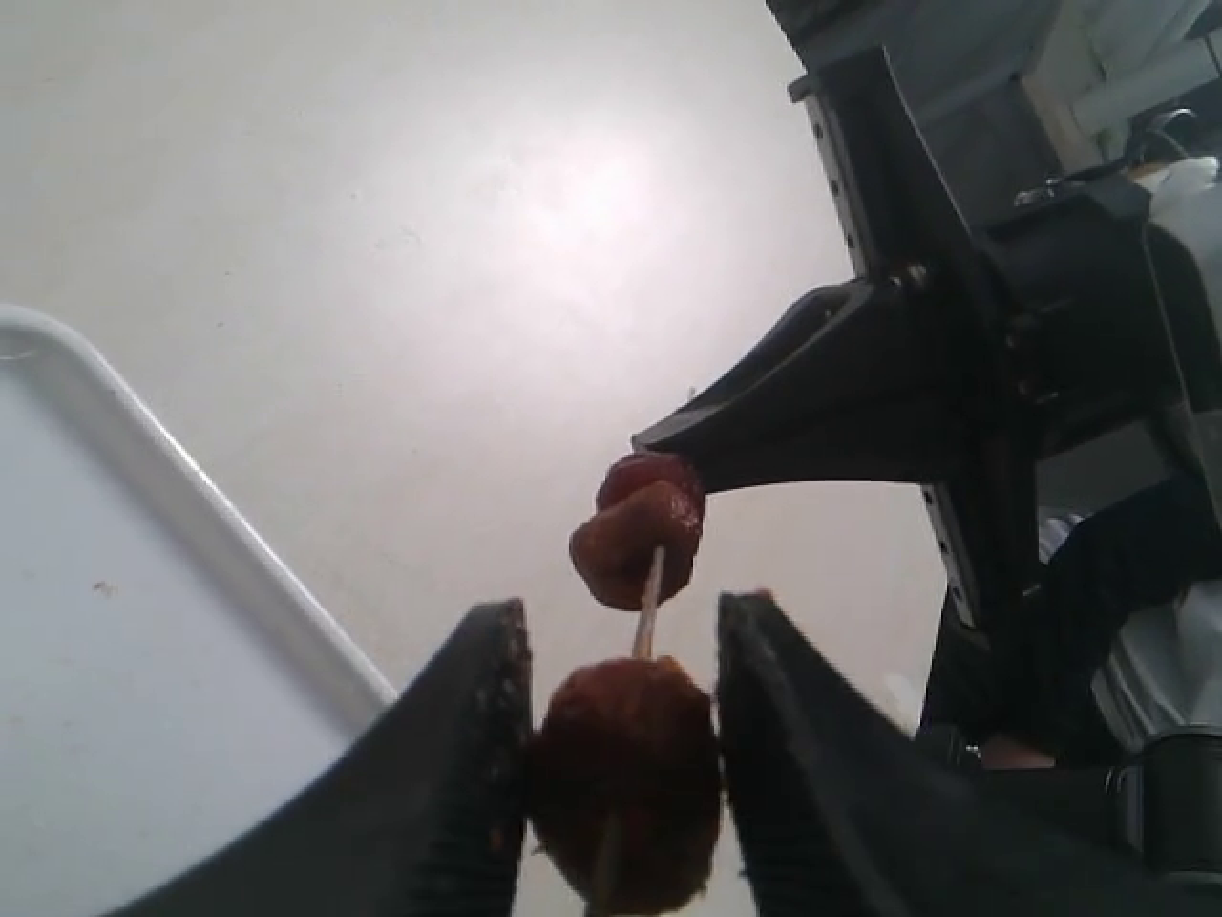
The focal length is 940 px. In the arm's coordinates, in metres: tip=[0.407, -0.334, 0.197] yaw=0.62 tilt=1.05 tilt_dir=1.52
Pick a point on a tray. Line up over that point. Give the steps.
Tray: pixel (180, 686)
Spot straight below the gripper: (621, 666)
Error right in the image ≈ 0.037 m (measured in the arm's xy plane; from this camera angle, the point appears left of the landing spot)
Error up in the image ≈ 0.016 m (measured in the arm's xy plane; from this camera angle, the point appears below the landing spot)
Image right, in the arm's axes = (cos(yaw), sin(yaw)) = (cos(0.62), sin(0.62)) = (0.814, 0.581)
Image up, in the arm's axes = (-sin(yaw), cos(yaw)) = (-0.581, 0.814)
Move = error right × image right + error up × image up = 0.037 × (0.814, 0.581) + 0.016 × (-0.581, 0.814) = (0.021, 0.035) m
New position = tip + move = (0.407, -0.334) + (0.021, 0.035) = (0.428, -0.299) m
Length of the move = √(0.021² + 0.035²) = 0.041 m
Lined up to begin with (within 0.02 m)? 0.041 ≥ 0.02, so no
